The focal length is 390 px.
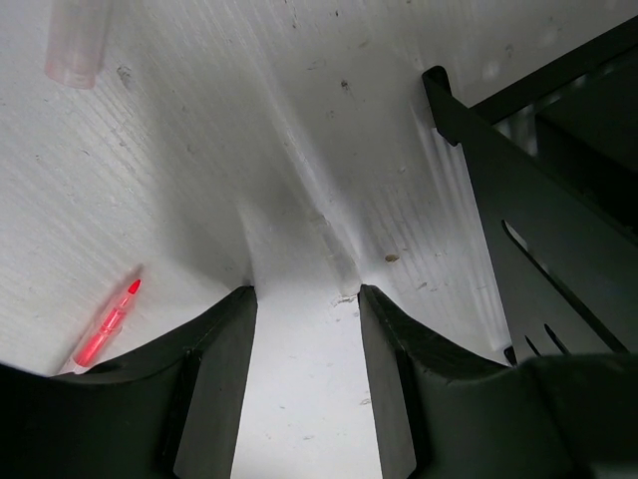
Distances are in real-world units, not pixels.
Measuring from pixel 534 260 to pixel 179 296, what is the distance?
4.59 inches

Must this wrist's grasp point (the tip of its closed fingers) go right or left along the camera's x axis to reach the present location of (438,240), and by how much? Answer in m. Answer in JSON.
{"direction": "right", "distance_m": 0.051}

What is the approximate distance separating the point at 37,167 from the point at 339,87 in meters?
0.085

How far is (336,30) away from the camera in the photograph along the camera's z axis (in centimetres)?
9.7

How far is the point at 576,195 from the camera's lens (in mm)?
62

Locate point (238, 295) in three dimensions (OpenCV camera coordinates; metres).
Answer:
(-0.027, 0.016, 0.125)

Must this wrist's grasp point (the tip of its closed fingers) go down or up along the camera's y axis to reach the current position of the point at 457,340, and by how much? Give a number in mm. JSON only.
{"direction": "down", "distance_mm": 33}

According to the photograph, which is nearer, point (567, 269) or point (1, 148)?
point (567, 269)

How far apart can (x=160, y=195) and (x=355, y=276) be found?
0.078 meters

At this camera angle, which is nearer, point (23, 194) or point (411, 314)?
point (23, 194)

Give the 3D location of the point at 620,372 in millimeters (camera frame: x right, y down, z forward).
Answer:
(25, 11, 33)

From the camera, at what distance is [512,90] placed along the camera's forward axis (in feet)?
0.372

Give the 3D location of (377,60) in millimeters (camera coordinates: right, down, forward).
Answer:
(15, -49, 104)

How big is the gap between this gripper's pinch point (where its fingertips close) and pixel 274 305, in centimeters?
1.7

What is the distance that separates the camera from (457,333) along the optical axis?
0.196 meters

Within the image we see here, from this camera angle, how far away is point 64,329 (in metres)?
0.143

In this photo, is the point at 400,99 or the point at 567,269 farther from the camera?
the point at 400,99

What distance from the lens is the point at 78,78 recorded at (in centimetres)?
9.3

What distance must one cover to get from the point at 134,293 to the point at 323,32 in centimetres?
10.3

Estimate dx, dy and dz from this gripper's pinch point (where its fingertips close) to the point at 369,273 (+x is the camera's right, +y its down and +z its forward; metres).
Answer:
(0.025, -0.005, 0.006)

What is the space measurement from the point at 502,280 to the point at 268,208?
3.30 inches

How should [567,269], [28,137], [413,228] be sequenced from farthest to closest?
[413,228] > [28,137] > [567,269]

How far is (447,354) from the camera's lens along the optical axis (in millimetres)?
77

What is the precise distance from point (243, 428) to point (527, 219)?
0.624 feet

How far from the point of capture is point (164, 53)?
9.3 centimetres

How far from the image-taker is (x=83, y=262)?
12.6 centimetres

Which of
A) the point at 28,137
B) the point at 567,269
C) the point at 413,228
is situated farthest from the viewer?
the point at 413,228
